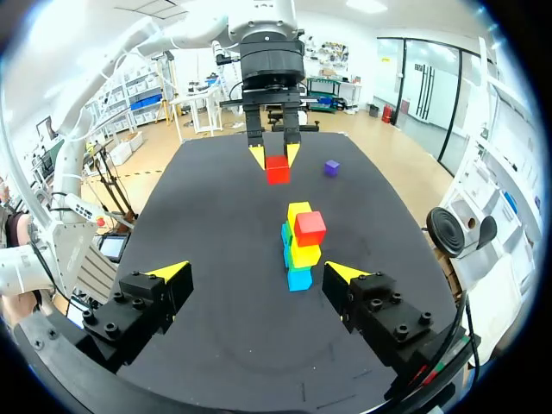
Is the surface at (x=159, y=90) less than 6.5 feet away from where the picture was taken? Answer yes or no.
no
Can you estimate how far the surface at (x=399, y=106) is from the surface at (x=277, y=235)? Round it. Say it as you would aloud.
sixteen feet
Tell me the distance from the camera to the surface at (x=304, y=122). Round it. Say it as you would aloud.
eight feet
Please tell me the depth of the surface at (x=399, y=106) as seen from the camera. Round it. Say it as you would aloud.
ten feet
From the camera, how far is the surface at (x=226, y=127)? Round it. Say it as you would aloud.
ten feet
Let me know the depth of the surface at (x=277, y=235). Round it. Say it as you would aloud.
one foot
Which is the far one, the surface at (x=272, y=190) or the surface at (x=292, y=144)?
the surface at (x=272, y=190)
